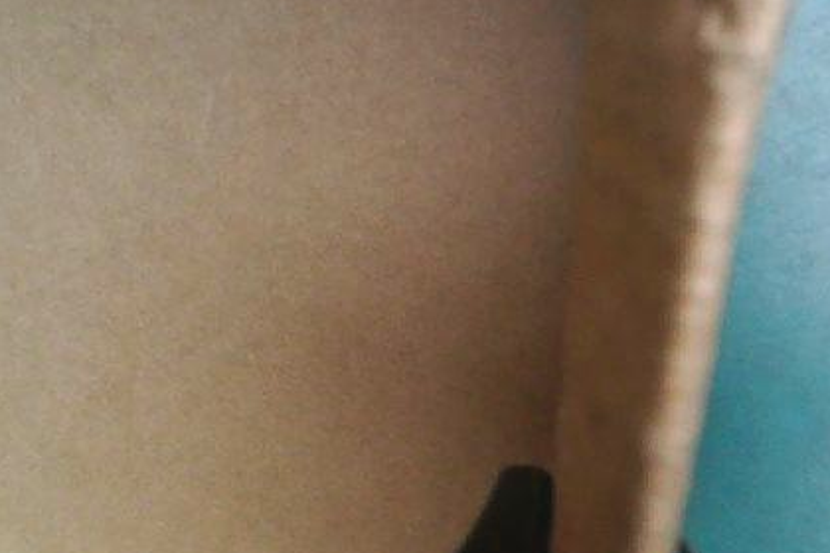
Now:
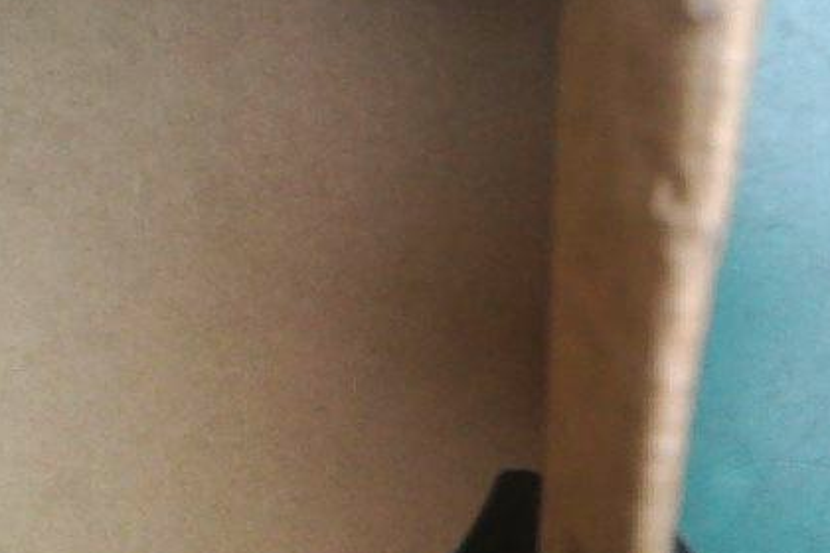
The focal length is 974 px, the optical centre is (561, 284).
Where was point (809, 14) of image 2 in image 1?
out of view
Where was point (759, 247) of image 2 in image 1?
[814, 195]
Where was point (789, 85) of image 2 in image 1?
out of view
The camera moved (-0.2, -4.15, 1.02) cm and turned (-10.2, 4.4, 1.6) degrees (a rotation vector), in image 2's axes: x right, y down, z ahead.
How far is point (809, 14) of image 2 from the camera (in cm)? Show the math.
Match in image 1: out of view, so can't triangulate
Depth by eye: about 15.2 cm
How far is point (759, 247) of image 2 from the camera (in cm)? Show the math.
Match in image 1: (814, 195)
Lens distortion: small
Corrected for the turn = (814, 195) rotated by (10.2, -4.4, -1.6) degrees = (737, 12)
Disparity in y = 12 - 247 = -235 px
Pixels from centre = 12 - 284 = -272 px
Depth = (focal length * move down - pixels from centre * move ahead) / disparity = (974 * (-4.15) - (-272) * 1.02) / (-235) = (-4042.1 - (-277.44)) / (-235) = -3764.66 / (-235) = 16.0 cm
